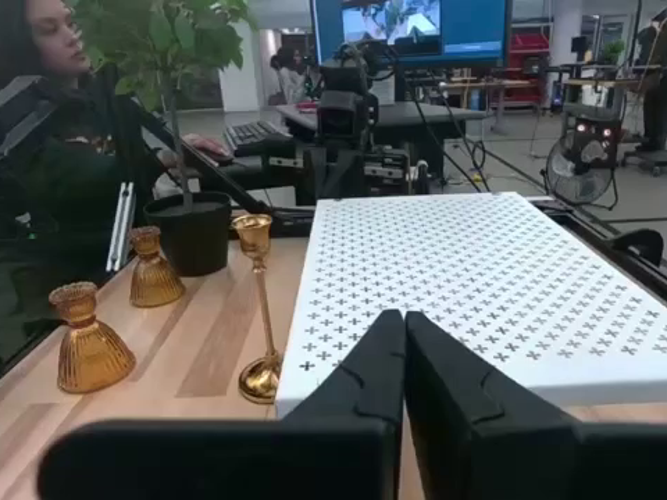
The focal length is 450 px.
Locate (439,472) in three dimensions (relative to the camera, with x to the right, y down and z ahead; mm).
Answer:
(17, 36, 71)

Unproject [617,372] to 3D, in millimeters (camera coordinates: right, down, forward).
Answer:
(130, 56, 196)

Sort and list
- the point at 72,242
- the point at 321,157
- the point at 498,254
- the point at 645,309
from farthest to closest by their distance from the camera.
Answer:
the point at 72,242 > the point at 321,157 > the point at 498,254 > the point at 645,309

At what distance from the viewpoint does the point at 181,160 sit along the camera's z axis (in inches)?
24.95

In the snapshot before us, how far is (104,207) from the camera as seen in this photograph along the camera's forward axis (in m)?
0.805

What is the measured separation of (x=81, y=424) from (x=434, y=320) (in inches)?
12.62

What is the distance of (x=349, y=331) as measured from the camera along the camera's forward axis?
24.8 cm

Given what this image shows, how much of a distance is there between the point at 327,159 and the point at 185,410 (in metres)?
0.318

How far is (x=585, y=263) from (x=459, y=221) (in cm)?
12.1

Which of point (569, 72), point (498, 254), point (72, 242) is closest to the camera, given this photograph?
point (498, 254)

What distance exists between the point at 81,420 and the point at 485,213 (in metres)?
0.400

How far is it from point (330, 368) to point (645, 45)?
5.066m

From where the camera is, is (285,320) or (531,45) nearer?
(285,320)

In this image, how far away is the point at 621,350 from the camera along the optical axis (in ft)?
0.690

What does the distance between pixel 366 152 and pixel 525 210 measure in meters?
0.238

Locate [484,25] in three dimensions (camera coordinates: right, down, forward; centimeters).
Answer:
(32.3, -47.9, 93.9)

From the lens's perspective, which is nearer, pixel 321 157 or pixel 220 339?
pixel 220 339

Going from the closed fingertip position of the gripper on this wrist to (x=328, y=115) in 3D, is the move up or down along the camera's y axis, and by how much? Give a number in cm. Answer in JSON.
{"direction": "up", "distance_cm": 18.6}

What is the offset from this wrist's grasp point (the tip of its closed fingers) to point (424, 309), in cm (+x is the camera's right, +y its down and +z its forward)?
(3.7, 1.6, 15.6)

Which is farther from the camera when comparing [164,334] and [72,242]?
[72,242]

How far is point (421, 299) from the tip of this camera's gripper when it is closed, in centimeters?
17.1

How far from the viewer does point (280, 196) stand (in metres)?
1.031

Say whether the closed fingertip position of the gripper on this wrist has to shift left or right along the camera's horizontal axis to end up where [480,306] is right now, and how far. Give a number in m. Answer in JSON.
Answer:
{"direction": "right", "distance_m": 0.071}

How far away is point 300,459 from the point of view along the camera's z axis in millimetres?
34

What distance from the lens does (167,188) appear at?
78.3 centimetres

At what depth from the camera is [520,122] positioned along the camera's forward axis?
4.596 metres

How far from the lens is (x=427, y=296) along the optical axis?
278 millimetres
